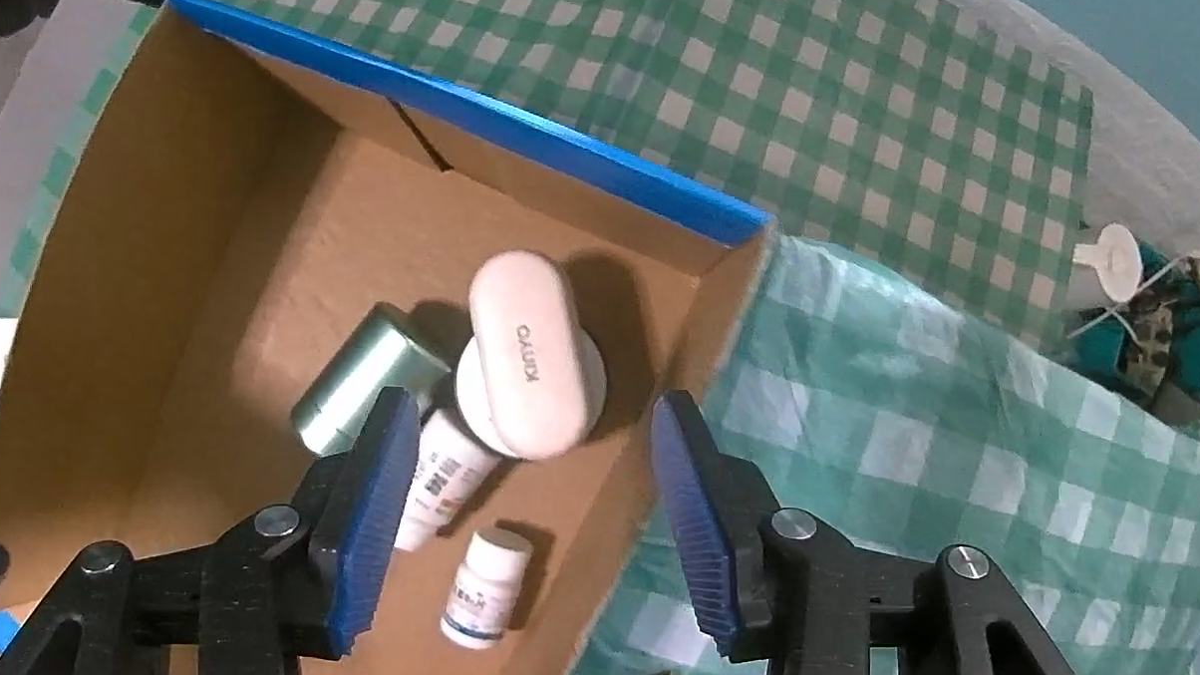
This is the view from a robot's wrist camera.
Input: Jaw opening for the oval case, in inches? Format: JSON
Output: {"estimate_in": 1.4}
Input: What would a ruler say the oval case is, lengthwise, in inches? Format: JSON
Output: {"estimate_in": 2.8}
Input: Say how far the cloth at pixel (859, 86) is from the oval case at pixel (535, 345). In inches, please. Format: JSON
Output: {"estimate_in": 23.0}
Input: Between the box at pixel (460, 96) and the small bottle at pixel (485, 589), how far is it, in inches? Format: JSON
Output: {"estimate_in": 7.4}
